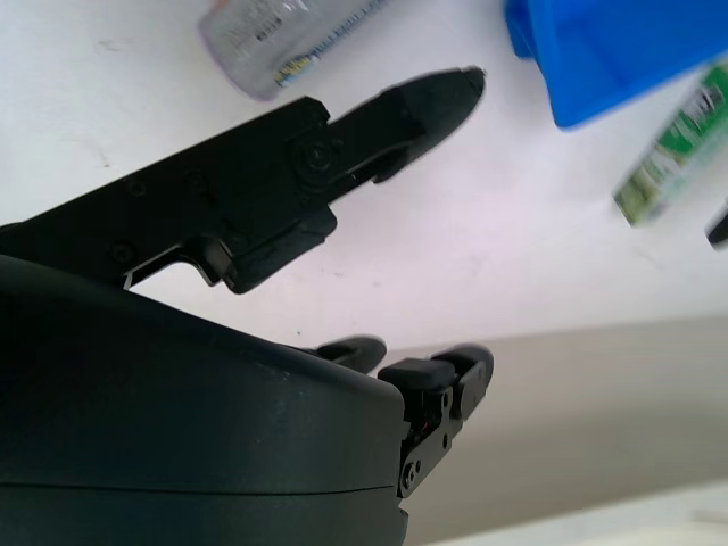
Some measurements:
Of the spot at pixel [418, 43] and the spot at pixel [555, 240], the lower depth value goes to the spot at pixel [418, 43].
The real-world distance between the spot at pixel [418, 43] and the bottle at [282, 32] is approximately 7.4 cm.
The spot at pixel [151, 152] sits 28.5 cm from the camera.
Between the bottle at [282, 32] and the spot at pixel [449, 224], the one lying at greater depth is the spot at pixel [449, 224].
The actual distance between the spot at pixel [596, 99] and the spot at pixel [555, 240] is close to 22.9 cm.
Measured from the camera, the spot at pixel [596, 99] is 23.6 cm away.
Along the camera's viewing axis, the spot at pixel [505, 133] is 31.8 cm out.
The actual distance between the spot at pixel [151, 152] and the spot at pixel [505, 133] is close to 24.0 cm.
